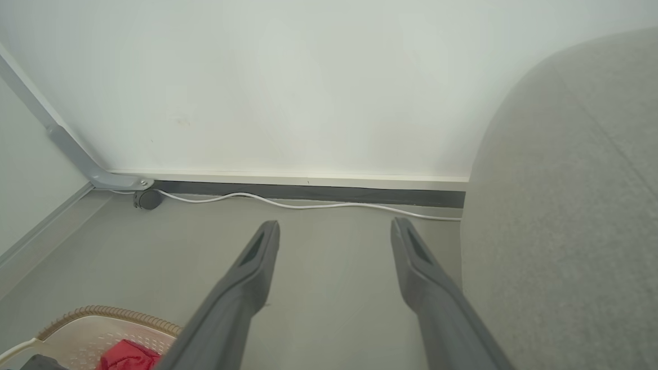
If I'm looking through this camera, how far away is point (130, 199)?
81.1 cm
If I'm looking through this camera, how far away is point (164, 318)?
47.6 cm
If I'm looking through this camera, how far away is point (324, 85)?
47.6 cm
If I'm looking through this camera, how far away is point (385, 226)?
55.9 cm
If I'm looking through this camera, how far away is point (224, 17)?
44.2 cm
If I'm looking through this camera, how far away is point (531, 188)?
17.3 cm
